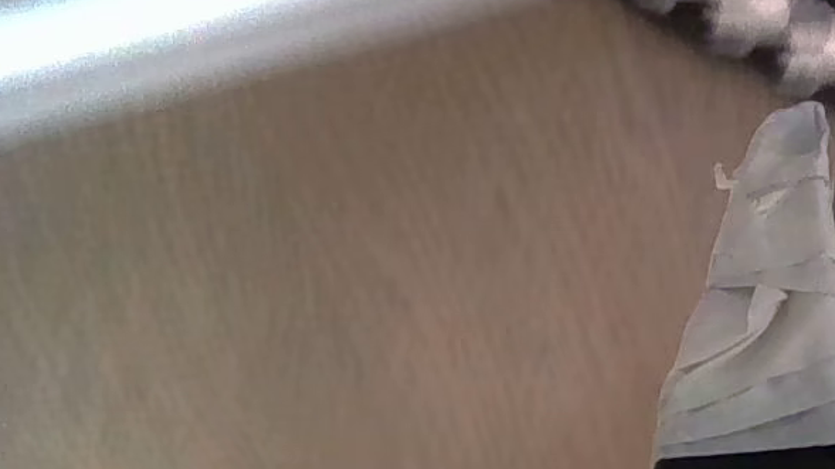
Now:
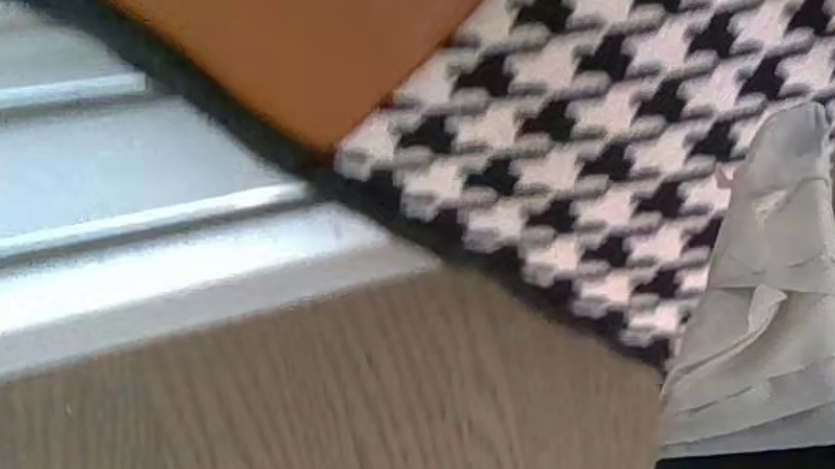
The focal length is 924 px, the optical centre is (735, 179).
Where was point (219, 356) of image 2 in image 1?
[330, 91]
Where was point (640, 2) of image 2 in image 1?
out of view
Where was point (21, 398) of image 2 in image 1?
[127, 138]
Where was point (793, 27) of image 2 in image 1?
out of view
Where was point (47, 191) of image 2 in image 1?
out of view
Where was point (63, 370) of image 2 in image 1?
[163, 107]
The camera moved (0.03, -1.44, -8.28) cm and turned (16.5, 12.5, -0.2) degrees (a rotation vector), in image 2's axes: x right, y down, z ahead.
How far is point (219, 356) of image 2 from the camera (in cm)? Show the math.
In image 1: (330, 91)
Lens distortion: small
Corrected for the turn = (330, 91) rotated by (-16.5, -12.5, 0.2) degrees = (50, 365)
Parallax in x = 50 − 219 = -169 px
Pixels from centre = 50 − 735 = -685 px
Depth = (focal length × move right − pixels from centre × move ahead) ÷ parallax = (924 × 0.03 − (-685) × (-8.28)) ÷ (-169) = (27.72 − 5671.8) ÷ (-169) = -5644.08 ÷ (-169) = 33.4 cm
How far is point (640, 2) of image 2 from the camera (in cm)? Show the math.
In image 1: out of view, so can't triangulate
Depth by eye ≈ 23.1 cm
